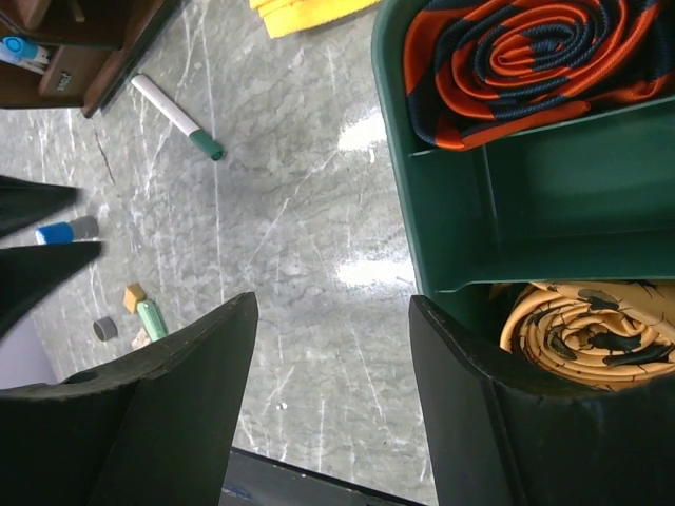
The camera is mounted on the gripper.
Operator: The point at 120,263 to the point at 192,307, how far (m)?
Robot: Roughly 0.139 meters.
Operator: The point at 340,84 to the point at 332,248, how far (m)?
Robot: Roughly 0.114 meters.
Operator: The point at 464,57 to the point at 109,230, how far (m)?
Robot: Roughly 0.478 meters.
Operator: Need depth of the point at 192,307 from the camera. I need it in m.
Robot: Roughly 0.447 meters.
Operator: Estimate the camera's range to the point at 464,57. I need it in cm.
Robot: Roughly 17.7 centimeters.
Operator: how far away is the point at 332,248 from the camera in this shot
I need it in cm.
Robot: Roughly 31.0 centimeters.
